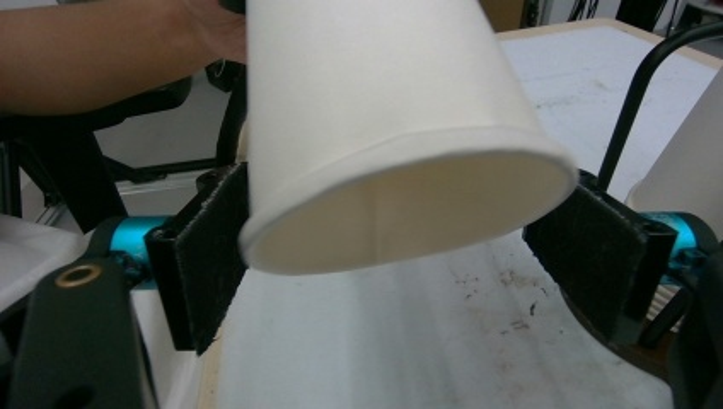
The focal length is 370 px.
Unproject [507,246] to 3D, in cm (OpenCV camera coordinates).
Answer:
(9.5, 2.8, 24.1)

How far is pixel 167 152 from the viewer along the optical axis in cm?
175.9

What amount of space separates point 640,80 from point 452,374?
15.7 cm

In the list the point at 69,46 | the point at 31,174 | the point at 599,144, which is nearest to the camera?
the point at 69,46

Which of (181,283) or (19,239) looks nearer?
(181,283)

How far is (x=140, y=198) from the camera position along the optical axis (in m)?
1.532

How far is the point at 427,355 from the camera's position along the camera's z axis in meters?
0.191

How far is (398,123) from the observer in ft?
0.235

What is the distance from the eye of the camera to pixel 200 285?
3.11 inches

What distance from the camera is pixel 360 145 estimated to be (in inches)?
2.82

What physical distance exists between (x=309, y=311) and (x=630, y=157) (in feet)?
0.915

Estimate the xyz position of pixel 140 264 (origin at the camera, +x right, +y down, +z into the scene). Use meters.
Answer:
(-0.047, 0.013, 0.078)

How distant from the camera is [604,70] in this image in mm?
422

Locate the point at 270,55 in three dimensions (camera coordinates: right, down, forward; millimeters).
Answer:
(-21, -34, 84)

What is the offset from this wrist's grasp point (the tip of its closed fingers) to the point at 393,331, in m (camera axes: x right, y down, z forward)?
(0.009, 0.063, 0.091)

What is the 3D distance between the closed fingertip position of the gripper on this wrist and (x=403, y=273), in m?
0.127

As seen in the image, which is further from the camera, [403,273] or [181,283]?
[403,273]

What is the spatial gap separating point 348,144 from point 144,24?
26.6cm

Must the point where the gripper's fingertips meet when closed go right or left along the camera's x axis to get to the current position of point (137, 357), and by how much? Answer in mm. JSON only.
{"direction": "left", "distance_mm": 40}

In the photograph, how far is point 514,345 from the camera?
0.624 ft

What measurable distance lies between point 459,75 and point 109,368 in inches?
3.05

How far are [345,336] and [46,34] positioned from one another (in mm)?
311

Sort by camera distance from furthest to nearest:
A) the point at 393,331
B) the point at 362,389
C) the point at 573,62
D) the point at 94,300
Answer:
the point at 573,62 > the point at 393,331 > the point at 362,389 > the point at 94,300

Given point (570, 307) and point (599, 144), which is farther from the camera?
point (599, 144)

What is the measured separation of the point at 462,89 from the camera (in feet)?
0.248

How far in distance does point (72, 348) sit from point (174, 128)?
215.8cm

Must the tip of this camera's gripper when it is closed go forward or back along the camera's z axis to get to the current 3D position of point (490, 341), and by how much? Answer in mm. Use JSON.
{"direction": "forward", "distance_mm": 81}
